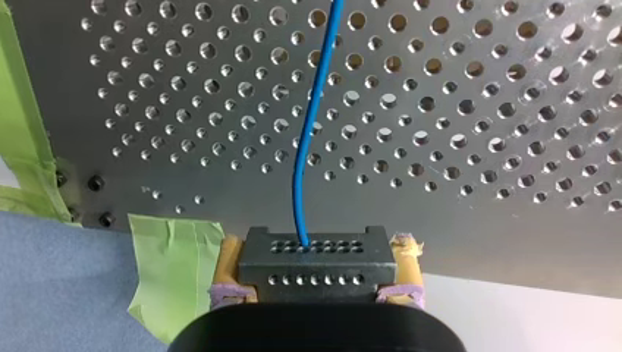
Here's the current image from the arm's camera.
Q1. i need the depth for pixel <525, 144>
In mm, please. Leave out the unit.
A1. 235

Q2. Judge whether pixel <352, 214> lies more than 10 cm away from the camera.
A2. Yes

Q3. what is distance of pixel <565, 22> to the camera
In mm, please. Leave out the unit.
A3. 203

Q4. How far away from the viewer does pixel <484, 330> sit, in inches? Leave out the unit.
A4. 12.2

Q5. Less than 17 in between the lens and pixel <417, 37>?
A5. Yes

